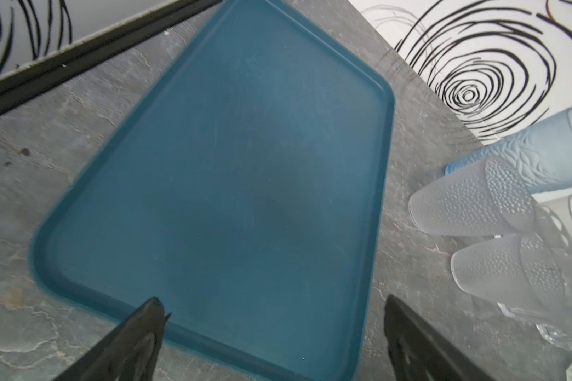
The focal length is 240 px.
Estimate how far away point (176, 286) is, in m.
0.19
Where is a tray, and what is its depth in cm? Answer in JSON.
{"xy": [221, 209], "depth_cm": 22.1}
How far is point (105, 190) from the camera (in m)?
0.19
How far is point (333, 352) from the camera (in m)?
0.22
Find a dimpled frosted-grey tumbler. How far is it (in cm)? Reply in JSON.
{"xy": [479, 201], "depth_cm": 23.8}
